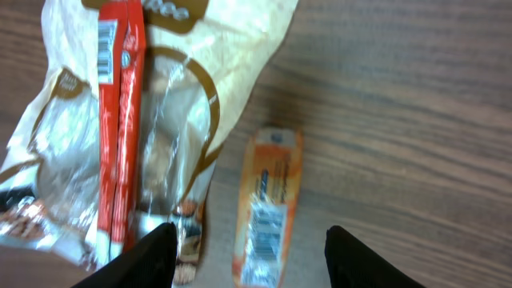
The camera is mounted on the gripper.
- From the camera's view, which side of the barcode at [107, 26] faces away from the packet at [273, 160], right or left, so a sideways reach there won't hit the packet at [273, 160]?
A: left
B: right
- A: left
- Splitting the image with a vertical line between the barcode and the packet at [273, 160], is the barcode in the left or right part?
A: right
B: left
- B: left
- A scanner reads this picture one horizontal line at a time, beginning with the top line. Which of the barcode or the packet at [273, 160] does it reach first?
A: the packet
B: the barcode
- B: the barcode
